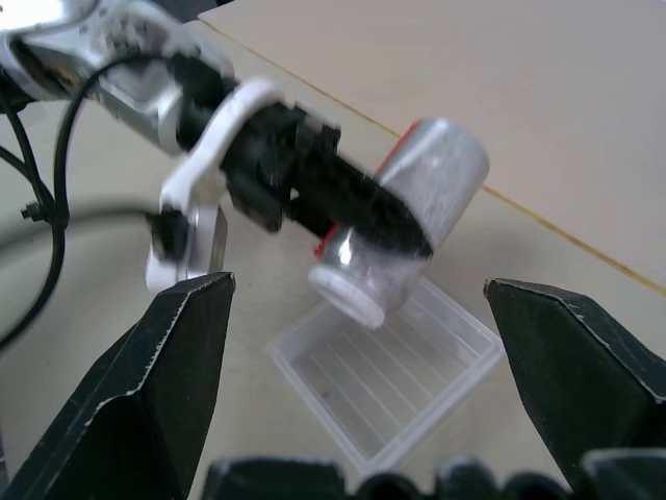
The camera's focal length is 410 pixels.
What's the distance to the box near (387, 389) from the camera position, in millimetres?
262 millimetres
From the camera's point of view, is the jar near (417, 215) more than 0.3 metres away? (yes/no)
No
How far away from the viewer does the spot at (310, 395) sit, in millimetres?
269 millimetres
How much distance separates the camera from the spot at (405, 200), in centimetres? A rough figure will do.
21 centimetres
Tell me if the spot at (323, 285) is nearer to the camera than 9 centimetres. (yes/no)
No
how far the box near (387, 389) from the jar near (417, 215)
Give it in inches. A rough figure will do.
5 inches
